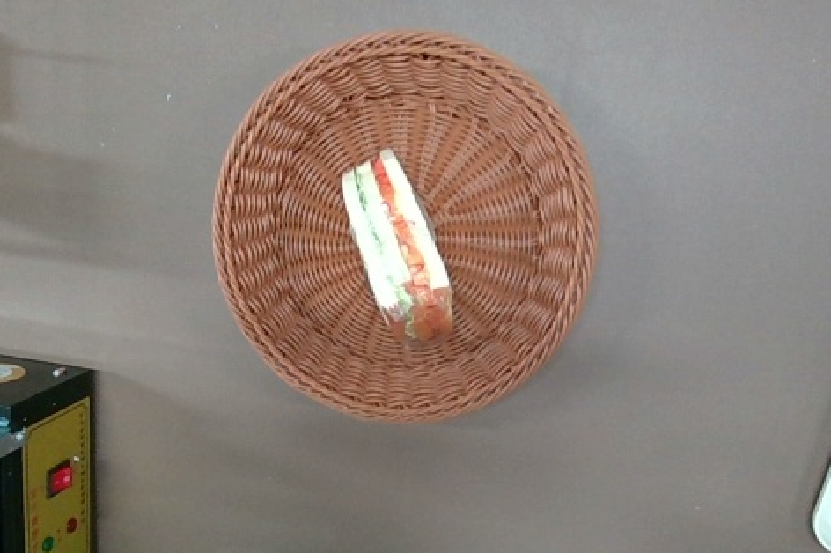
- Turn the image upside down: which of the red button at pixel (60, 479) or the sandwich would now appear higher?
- The red button
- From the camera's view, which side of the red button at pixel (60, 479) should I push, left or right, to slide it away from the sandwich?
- Right
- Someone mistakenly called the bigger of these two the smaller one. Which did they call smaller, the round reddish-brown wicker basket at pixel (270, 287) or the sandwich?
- The round reddish-brown wicker basket
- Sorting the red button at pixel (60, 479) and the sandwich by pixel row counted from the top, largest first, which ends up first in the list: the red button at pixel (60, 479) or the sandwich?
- The red button
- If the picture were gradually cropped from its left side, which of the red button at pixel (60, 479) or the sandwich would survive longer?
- The sandwich
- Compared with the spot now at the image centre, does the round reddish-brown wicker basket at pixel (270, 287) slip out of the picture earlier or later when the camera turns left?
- Later
